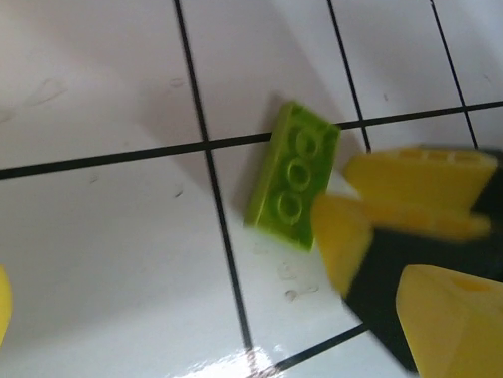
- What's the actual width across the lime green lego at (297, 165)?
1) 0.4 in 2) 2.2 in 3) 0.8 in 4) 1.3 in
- 4) 1.3 in
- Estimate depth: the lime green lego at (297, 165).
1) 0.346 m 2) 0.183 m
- 2) 0.183 m
